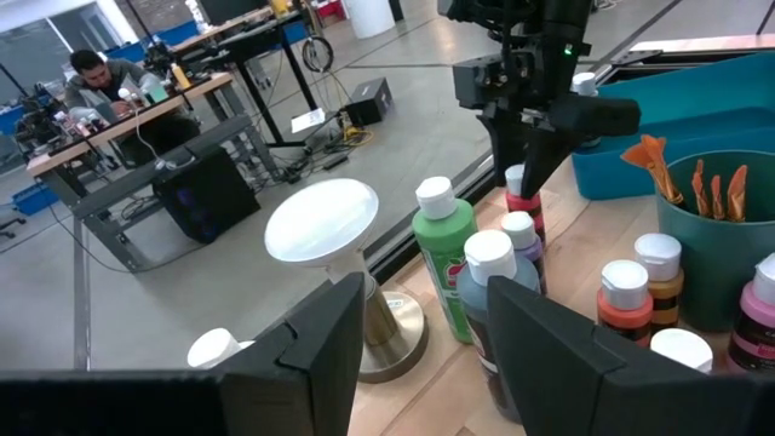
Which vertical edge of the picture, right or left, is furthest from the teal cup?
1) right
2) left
2)
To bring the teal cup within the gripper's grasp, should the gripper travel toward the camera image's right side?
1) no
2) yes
2)
